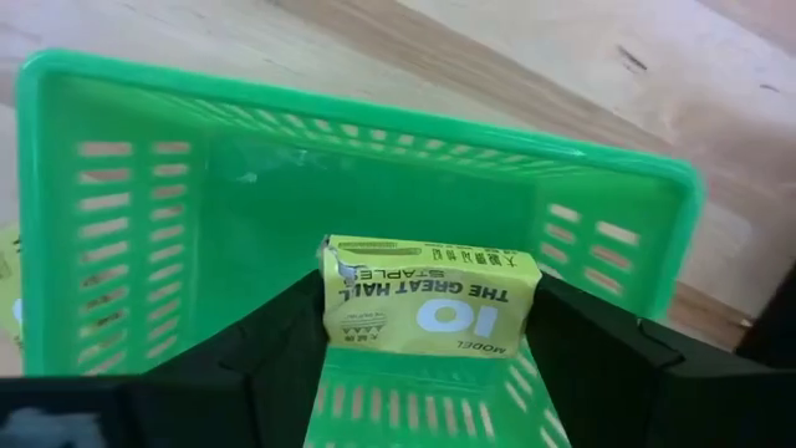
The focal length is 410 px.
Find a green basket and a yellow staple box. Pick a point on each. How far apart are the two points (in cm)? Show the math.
Green basket: at (149, 213), depth ≈ 12.6 cm
Yellow staple box: at (432, 299), depth ≈ 9.2 cm
Offset across the image ≈ 8.8 cm
Depth offset = 12.6 − 9.2 = 3.4 cm
Straight-line distance = √(offset across the image² + depth offset²) = √(8.8² + 3.4²) = 9.4 cm
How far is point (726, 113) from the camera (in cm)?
14.6
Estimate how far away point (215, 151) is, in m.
0.14
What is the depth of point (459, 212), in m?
0.15
